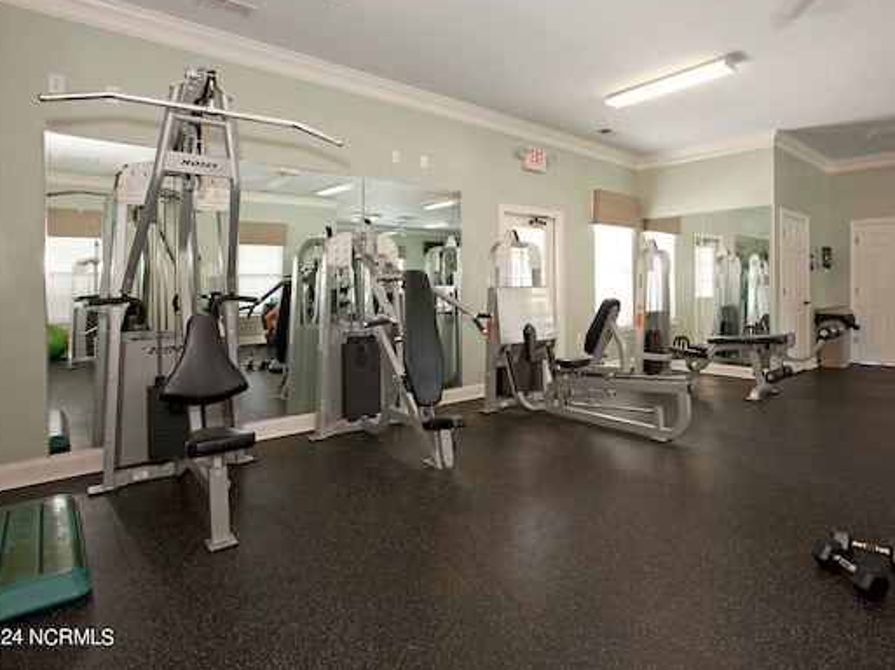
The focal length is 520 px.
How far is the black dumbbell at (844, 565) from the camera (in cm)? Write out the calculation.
Opposite edges: (813, 551), (887, 593)
Physical size ≈ 30.0 cm
Size in the image = sqrt((887 - 813)^2 + (593 - 551)^2) = 85 px
Distance = focal length * physical size / size in the image = 520 * 30.0 / 85 = 183.5 cm
